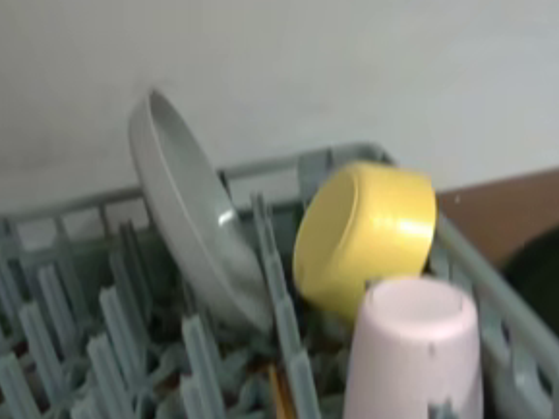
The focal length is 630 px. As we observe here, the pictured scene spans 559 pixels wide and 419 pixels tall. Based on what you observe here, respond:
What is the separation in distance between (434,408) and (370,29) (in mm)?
422

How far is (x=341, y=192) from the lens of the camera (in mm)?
416

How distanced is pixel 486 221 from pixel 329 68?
0.683 ft

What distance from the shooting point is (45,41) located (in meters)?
0.57

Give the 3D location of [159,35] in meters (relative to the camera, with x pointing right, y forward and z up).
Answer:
(-0.111, 0.577, 0.161)

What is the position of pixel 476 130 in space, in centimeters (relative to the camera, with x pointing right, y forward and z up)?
(20.4, 64.9, 8.2)

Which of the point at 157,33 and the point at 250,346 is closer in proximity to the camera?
the point at 250,346

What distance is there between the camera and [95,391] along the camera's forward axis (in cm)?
35.9

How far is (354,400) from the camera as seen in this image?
0.32 meters

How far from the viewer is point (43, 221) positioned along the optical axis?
0.56 meters

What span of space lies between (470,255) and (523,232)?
9.29 inches

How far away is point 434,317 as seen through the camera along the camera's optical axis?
0.967 feet

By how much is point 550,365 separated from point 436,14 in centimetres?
41.9

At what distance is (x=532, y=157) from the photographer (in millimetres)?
668

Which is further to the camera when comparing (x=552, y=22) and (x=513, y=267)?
(x=552, y=22)

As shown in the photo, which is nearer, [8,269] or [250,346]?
[250,346]

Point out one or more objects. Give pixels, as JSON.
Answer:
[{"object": "plate", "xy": [190, 215]}]

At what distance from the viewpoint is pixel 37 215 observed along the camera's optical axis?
1.779 ft
